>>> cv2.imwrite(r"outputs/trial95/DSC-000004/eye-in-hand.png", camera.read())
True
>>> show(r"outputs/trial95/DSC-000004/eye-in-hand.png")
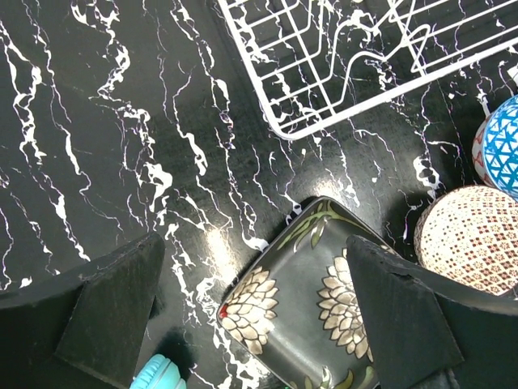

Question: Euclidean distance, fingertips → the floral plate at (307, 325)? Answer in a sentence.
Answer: The gap from the gripper tips to the floral plate at (307, 325) is around 26.2 centimeters.

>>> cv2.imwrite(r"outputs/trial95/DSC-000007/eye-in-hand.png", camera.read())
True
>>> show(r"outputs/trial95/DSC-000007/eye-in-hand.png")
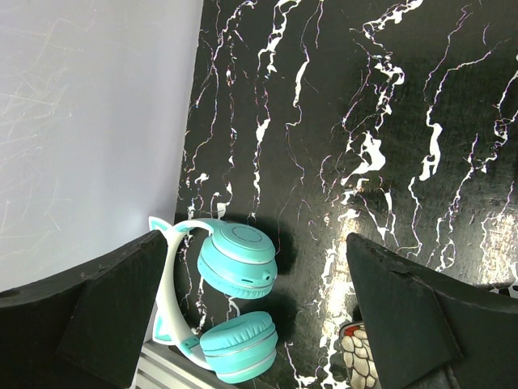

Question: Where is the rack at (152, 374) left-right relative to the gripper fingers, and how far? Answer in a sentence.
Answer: The left/right displacement of the rack at (152, 374) relative to the tool tip is 16.0 centimeters to the left.

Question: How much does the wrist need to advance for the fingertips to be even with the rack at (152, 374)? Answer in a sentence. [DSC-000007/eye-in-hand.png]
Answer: The axial distance from the jaws to the rack at (152, 374) is 1.9 centimeters.

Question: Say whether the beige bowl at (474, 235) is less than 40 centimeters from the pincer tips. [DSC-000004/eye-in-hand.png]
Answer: Yes

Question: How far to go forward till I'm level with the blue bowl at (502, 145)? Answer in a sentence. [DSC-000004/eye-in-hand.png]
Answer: The blue bowl at (502, 145) lies ahead of the gripper tips, along the gripper axis, by 15.9 centimeters.

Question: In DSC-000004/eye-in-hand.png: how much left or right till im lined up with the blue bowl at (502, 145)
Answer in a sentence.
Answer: The side offset from the fingertips to the blue bowl at (502, 145) works out to 24.1 centimeters to the right.

